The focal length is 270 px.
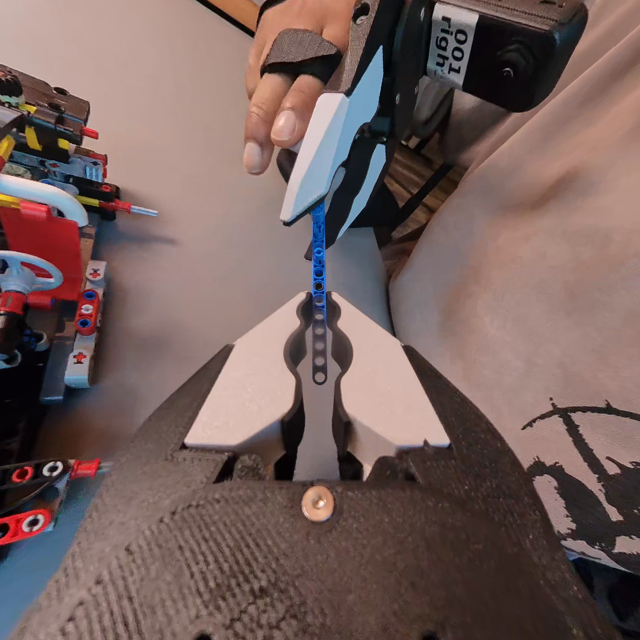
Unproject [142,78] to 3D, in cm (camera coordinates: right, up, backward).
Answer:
(-17.7, 24.2, -26.9)

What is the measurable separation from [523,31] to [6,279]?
0.855 feet

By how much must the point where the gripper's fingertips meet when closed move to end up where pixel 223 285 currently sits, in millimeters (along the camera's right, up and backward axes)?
(-74, 12, -53)

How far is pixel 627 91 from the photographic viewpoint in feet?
0.650

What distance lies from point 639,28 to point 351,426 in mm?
347

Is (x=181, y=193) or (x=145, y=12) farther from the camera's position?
(x=145, y=12)

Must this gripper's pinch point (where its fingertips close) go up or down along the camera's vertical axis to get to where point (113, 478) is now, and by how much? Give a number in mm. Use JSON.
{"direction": "down", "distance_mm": 48}

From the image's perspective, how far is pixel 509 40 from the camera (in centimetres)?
14.5

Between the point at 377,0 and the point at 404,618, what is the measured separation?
209mm

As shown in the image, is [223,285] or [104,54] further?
[104,54]

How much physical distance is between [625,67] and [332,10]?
224mm

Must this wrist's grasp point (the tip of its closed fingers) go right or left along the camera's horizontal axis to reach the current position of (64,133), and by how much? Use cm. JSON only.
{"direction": "left", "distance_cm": 13.3}

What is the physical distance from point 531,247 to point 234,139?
311mm

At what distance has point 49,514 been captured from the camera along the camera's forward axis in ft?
0.311

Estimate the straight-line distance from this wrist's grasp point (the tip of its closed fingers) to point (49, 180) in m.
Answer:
0.161

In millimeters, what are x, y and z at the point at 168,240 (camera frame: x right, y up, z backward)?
(-112, 59, -200)

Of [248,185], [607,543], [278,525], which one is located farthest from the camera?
[248,185]

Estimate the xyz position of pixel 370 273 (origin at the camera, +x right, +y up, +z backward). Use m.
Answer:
(0.059, 0.054, -0.310)

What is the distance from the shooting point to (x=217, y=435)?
0.217 feet

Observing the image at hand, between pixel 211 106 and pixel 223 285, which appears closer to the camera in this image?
pixel 223 285

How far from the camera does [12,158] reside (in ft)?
0.512

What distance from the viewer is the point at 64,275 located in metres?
0.135

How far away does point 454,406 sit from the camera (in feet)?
0.242

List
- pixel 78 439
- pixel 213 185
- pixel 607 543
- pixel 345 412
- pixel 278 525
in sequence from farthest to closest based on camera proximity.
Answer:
pixel 213 185 > pixel 607 543 > pixel 78 439 > pixel 345 412 > pixel 278 525

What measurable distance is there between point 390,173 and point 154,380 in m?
2.793

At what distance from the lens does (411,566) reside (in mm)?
43

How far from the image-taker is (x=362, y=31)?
4.94 inches
